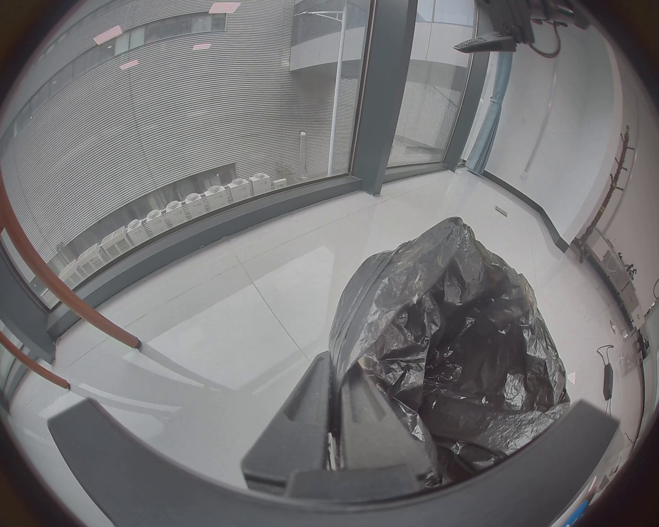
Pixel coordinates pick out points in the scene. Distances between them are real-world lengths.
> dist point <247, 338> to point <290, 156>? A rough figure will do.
0.60m.
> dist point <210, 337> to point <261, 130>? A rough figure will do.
0.59m.
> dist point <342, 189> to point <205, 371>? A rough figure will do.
0.78m.
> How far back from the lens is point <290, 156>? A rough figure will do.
0.59m.
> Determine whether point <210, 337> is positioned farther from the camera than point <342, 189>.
No.
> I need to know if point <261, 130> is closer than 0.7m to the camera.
Yes.
